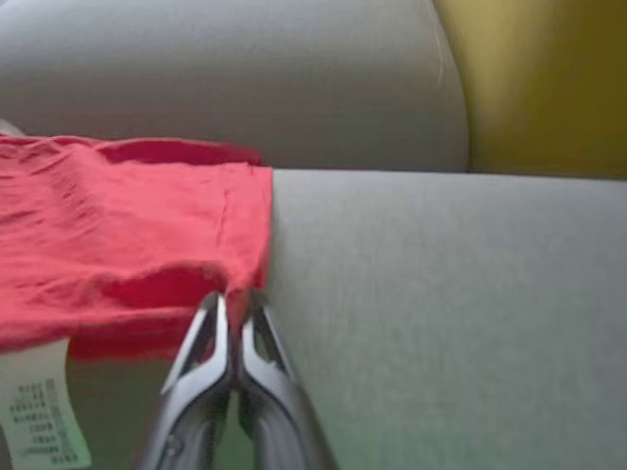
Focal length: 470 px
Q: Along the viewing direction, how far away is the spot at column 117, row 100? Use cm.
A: Roughly 42.0 centimetres.
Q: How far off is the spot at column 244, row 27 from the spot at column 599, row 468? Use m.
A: About 0.447 metres.
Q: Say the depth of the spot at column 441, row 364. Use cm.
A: I'd say 20.0 centimetres.
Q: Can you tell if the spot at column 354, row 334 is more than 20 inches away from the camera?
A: no
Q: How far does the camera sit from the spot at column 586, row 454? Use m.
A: 0.180 metres or so.
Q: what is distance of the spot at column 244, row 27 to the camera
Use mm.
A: About 473 millimetres.
